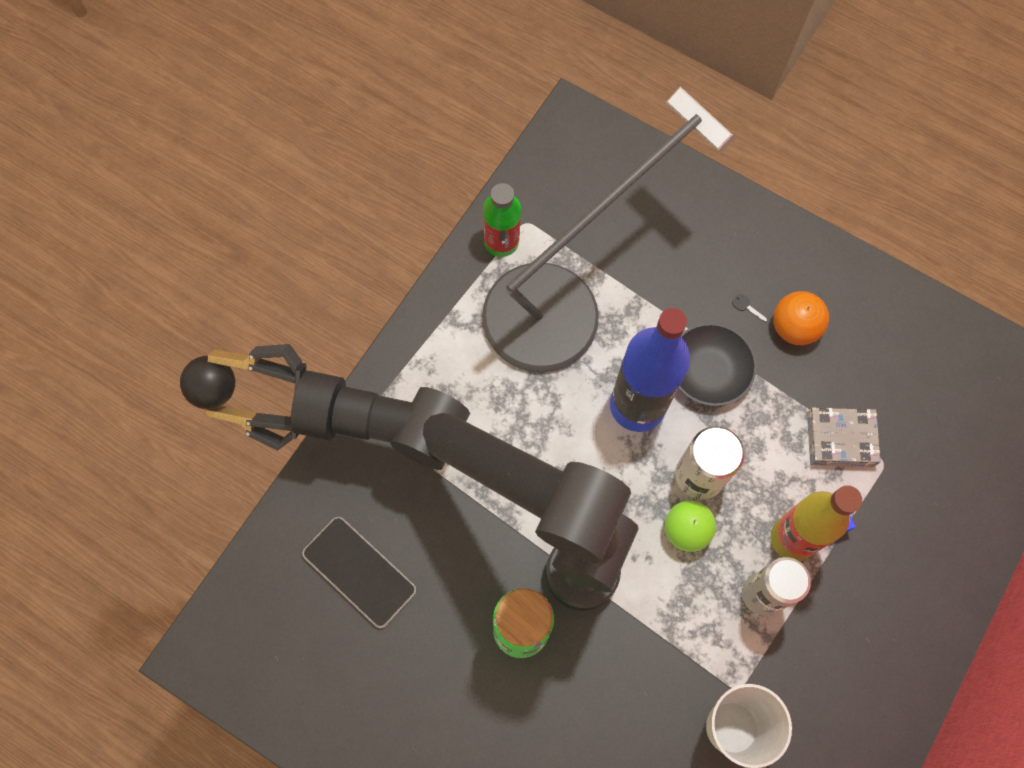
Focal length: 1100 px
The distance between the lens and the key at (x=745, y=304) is 1.52 meters.
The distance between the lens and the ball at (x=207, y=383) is 1.33 meters.
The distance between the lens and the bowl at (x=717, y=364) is 1.49 meters.
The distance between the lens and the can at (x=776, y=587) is 1.26 meters.
